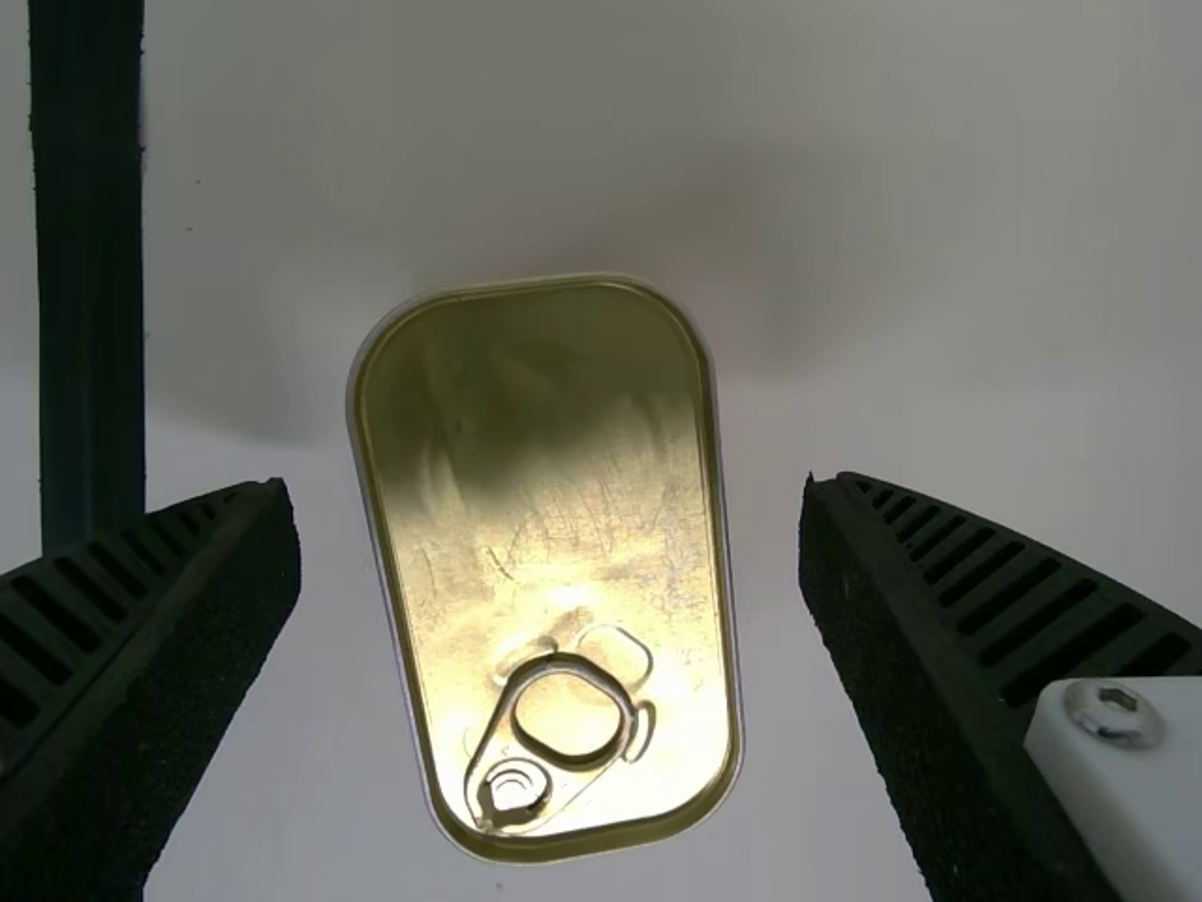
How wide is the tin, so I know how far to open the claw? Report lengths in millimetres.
About 55 mm
